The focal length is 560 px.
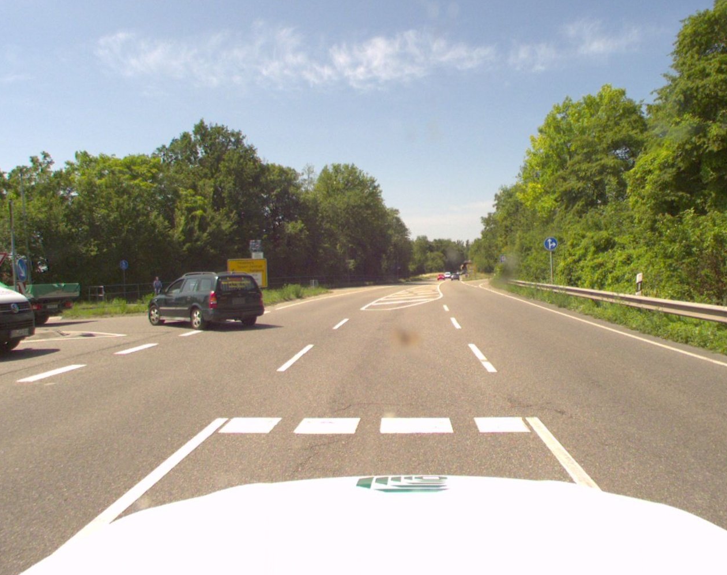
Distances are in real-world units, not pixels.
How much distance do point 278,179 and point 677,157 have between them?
152 ft

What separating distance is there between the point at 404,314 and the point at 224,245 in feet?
100

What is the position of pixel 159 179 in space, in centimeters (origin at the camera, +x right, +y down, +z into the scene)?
(-1657, -872, 4649)

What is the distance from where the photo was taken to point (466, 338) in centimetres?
1183

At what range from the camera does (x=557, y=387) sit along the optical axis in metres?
6.82

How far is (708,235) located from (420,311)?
9148 mm

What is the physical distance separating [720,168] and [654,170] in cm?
224

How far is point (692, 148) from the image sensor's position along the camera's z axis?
1669 centimetres

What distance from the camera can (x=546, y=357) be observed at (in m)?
9.20

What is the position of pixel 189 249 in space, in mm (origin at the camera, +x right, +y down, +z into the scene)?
(-13200, -2900, 43506)

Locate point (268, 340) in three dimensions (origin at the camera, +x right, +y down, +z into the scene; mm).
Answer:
(-1966, 1102, 12030)

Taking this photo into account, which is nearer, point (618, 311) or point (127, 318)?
point (618, 311)

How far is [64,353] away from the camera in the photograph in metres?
11.0

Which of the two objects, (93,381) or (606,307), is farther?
(606,307)

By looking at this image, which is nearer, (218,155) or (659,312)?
(659,312)

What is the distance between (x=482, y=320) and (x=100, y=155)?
126 ft

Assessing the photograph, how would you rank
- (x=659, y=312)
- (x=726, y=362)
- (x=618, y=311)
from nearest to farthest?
(x=726, y=362), (x=659, y=312), (x=618, y=311)

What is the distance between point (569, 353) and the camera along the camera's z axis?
31.0ft

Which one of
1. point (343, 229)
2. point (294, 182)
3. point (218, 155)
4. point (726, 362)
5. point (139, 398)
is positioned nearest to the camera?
point (139, 398)

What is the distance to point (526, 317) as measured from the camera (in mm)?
16453

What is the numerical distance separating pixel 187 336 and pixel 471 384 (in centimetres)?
820

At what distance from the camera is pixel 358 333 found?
13.0 meters

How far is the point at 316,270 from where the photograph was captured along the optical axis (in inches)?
2486
